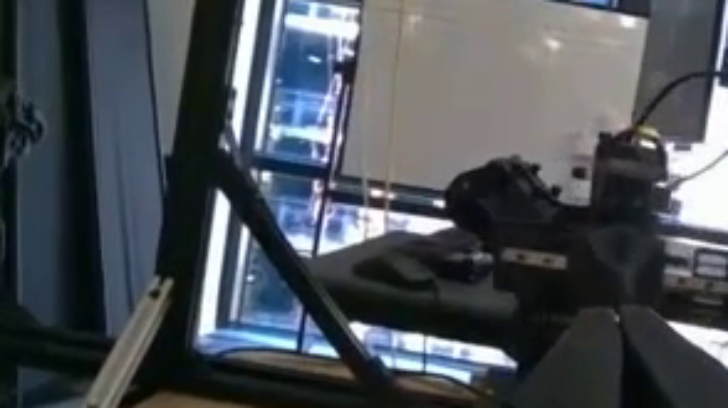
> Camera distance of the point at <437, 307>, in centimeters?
Depth: 109.0 centimeters.
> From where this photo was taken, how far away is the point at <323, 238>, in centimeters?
366.2 centimeters, roughly.
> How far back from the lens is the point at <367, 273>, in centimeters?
115.2 centimeters or so.
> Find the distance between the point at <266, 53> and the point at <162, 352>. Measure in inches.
It's about 120.7 inches.
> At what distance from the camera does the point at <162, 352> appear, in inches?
Around 32.3 inches.
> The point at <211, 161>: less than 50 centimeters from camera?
nope
